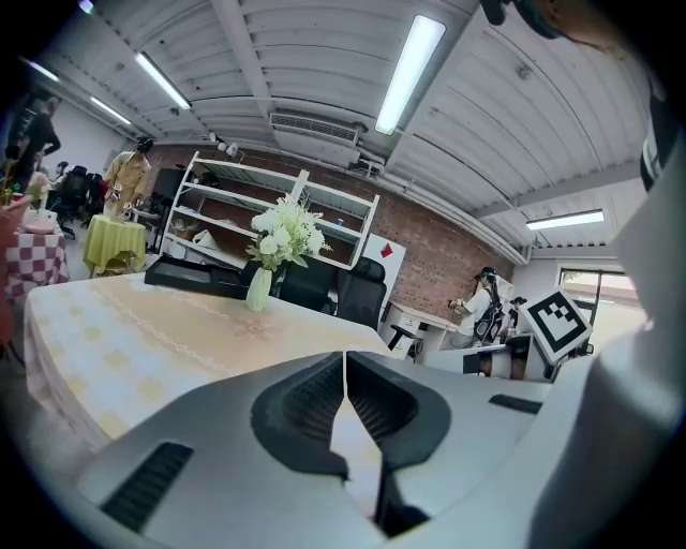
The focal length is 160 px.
Input: In this picture, how far from the camera is pixel (349, 156)? Round it. Reply in plain English.
Output: 7 feet or so.
Input: How far is pixel (349, 156) from pixel (431, 186)? Round it. Reply in plain English.
Output: Roughly 5 feet.
Input: Say the depth of pixel (309, 186). Round it. Reply in plain English.
Output: 6 feet or so.
Input: Give me the depth of pixel (431, 186). Round it. Reply in plain English.
Output: I'd estimate 8 feet.
Input: How far is pixel (360, 123) from pixel (291, 331)? Round it. Reply in plain English.
Output: About 7 feet.
Input: Straight-line distance, pixel (457, 209) to pixel (309, 186)? Round it. Reply in plain English.
Output: ~7 feet
Input: For this image, determine the depth of pixel (457, 209). Round it. Reply in plain English.
Output: 7 feet.
Input: Please report the distance between the lens and pixel (438, 141). Round it. Reply in plain English.
Output: It's about 5 feet away.
